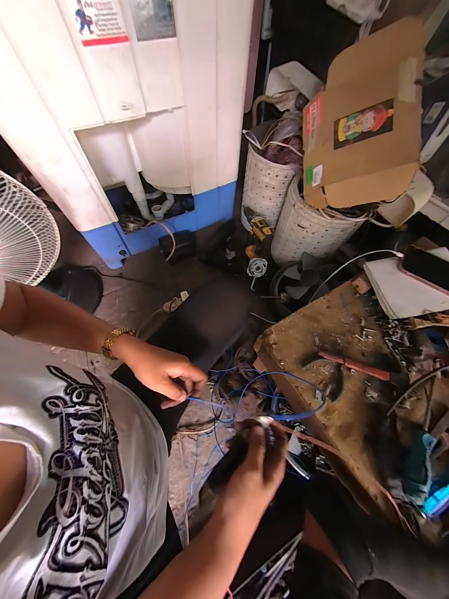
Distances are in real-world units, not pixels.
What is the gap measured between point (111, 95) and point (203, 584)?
884 millimetres

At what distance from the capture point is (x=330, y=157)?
54.7cm

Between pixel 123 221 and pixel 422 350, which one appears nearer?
pixel 422 350

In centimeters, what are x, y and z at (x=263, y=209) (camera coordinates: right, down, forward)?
(17.4, -40.2, 88.2)

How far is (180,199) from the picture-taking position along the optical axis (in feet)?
3.633

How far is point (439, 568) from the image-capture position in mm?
271

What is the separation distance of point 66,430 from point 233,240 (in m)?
0.939

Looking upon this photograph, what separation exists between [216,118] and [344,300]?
0.709 meters

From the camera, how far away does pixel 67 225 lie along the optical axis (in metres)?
0.936

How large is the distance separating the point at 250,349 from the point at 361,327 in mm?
367

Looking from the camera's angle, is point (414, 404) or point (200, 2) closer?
point (414, 404)

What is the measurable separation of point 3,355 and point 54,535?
5.68 inches

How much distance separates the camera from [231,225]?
1046mm

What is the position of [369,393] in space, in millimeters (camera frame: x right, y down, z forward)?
(293, 191, 401)

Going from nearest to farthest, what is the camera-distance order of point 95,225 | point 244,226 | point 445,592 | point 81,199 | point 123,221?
point 445,592 → point 81,199 → point 95,225 → point 123,221 → point 244,226

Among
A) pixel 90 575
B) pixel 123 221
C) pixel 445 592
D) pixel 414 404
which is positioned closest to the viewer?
pixel 90 575

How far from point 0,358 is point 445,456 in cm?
65.0

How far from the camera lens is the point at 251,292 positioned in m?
0.876

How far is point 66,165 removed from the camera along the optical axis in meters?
0.549

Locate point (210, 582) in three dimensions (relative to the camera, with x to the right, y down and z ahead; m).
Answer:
(-0.014, 0.281, 0.196)

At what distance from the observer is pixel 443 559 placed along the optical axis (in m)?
0.278

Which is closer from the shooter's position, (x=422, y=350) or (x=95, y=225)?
(x=422, y=350)

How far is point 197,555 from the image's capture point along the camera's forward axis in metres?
0.215
